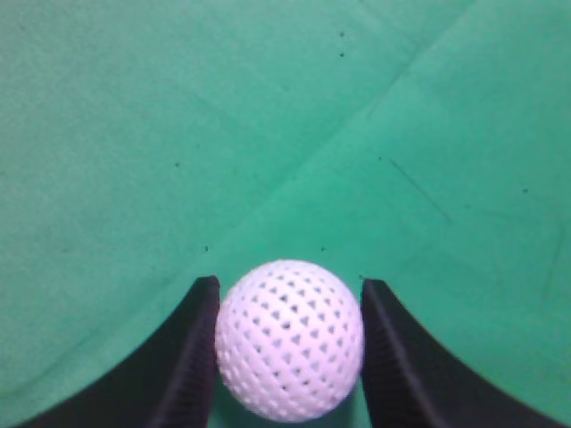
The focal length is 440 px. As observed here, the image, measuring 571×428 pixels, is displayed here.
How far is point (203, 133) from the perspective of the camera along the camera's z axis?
0.134 metres

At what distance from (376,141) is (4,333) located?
0.128 meters

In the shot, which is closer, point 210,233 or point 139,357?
point 139,357

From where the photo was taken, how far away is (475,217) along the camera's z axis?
0.141 metres

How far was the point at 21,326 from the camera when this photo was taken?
0.133 meters

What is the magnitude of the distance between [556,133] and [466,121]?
0.098 ft

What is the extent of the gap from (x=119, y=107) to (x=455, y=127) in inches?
4.08

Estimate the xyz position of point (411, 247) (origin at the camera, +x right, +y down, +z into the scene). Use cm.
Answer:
(4.0, 1.5, 14.0)

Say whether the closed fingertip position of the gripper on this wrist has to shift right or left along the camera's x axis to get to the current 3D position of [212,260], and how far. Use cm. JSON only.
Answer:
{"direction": "left", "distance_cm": 2.5}

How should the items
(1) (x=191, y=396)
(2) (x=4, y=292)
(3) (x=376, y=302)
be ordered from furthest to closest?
(2) (x=4, y=292)
(3) (x=376, y=302)
(1) (x=191, y=396)

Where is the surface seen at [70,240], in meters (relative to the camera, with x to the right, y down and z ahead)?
(-0.064, 0.012, 0.133)

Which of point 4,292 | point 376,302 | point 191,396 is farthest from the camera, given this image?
point 4,292

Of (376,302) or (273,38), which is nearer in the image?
(376,302)

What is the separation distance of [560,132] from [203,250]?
0.119 m

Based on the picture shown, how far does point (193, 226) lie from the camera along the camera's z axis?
0.443ft

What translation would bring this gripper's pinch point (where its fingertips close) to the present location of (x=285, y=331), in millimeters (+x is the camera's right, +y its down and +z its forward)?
(-2, -3, -25)

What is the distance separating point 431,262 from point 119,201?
9.9 centimetres

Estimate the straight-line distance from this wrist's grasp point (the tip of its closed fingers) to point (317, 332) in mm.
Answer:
25

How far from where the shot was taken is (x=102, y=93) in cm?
13.1

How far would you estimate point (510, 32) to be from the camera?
13.9 centimetres

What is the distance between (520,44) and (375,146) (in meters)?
0.056

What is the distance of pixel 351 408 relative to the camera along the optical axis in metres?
0.138

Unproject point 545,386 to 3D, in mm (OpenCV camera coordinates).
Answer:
(86, 62, 146)

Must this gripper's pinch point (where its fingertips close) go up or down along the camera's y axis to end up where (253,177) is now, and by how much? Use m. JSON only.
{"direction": "up", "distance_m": 0.038}

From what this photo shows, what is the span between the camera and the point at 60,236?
132 mm

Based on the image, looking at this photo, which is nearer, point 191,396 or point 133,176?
point 191,396

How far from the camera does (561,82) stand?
0.141 m
